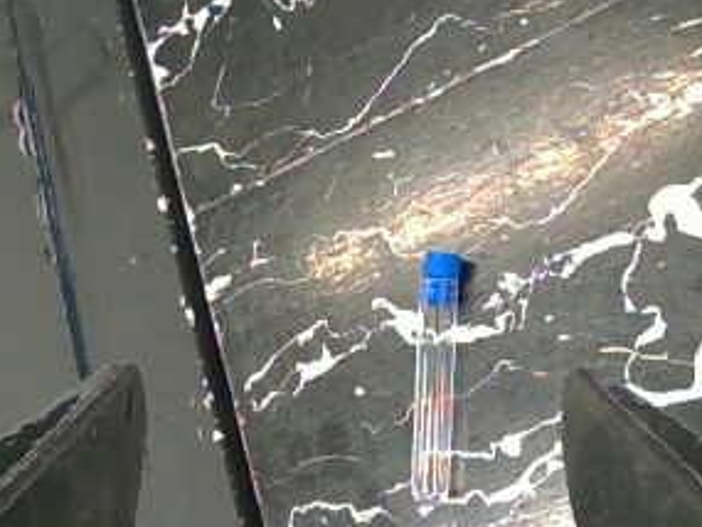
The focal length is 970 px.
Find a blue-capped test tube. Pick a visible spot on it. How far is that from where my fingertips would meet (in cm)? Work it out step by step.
Where the fingertips would meet: at (350, 390), depth ≈ 14.9 cm
Blue-capped test tube: at (442, 267), depth ≈ 32.7 cm
Forward = object depth - fingertip depth = 32.7 - 14.9 = 17.8 cm
Right of the fingertips ≈ 2.9 cm
Down from the fingertips ≈ -1.8 cm
Total distance = √(forward² + right² + down²) = √(17.8² + 2.9² + (-1.8)²) = 18.1 cm
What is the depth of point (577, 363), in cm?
31.0
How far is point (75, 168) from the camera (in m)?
0.428
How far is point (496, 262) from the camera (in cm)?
32.8
